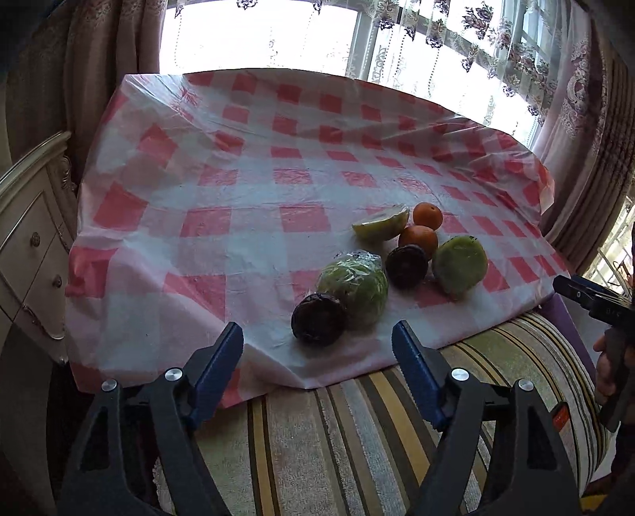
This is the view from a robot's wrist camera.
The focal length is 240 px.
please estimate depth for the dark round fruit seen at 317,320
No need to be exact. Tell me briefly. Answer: I'd estimate 16 centimetres.
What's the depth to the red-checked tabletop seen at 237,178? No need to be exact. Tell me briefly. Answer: Around 33 centimetres.
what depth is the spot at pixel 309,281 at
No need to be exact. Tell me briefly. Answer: I'd say 22 centimetres.
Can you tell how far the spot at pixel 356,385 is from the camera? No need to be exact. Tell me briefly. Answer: I'd say 15 centimetres.
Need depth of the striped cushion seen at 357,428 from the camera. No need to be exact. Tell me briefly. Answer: Looks like 12 centimetres.
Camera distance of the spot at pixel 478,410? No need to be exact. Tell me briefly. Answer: Roughly 5 centimetres from the viewpoint.
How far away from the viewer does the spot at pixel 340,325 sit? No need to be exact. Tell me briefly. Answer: That's 17 centimetres.
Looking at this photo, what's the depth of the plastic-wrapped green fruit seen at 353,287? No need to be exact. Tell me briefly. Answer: About 18 centimetres from the camera.
